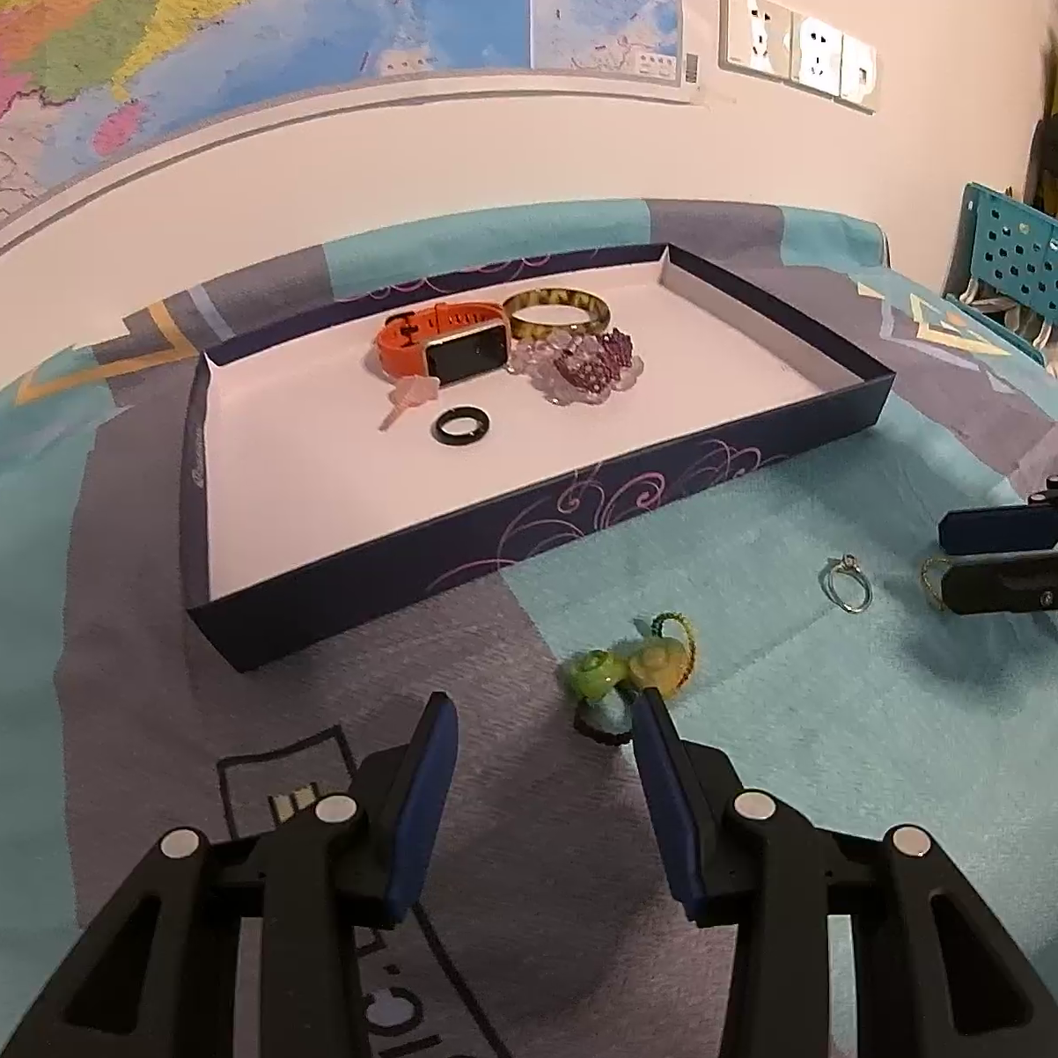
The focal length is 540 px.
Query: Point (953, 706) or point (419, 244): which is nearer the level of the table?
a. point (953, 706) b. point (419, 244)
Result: a
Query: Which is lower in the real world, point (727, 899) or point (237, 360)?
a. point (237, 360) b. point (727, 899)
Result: a
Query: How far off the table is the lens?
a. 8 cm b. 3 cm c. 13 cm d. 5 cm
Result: c
